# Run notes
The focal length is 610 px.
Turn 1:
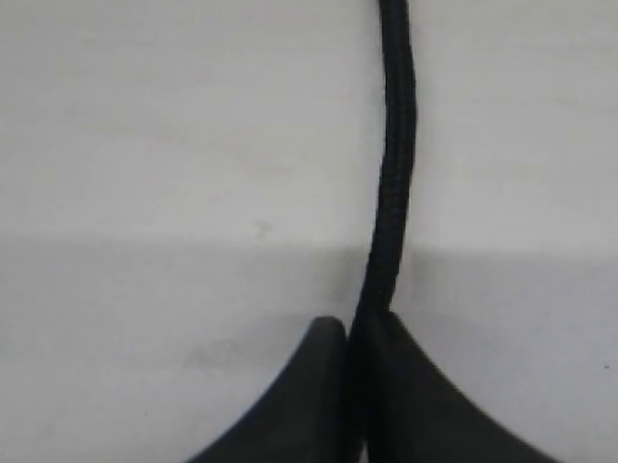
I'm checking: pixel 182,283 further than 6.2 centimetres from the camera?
Yes
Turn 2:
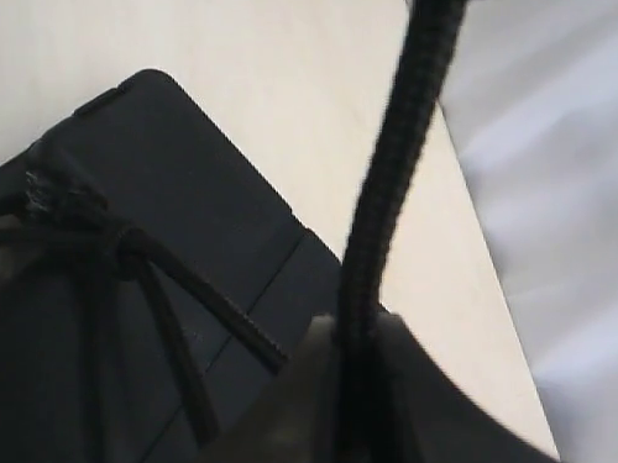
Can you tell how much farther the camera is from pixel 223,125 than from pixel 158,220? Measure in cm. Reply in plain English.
Looks like 12.7 centimetres.
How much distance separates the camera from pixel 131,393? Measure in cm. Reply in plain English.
22.5 centimetres.
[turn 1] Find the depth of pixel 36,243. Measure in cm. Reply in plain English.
About 15.2 centimetres from the camera.
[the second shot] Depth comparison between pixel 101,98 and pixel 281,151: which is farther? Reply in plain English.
The more distant is pixel 281,151.
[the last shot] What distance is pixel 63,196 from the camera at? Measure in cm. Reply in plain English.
24.4 centimetres.
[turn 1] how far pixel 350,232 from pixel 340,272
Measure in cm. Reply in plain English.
The distance is about 1.0 centimetres.
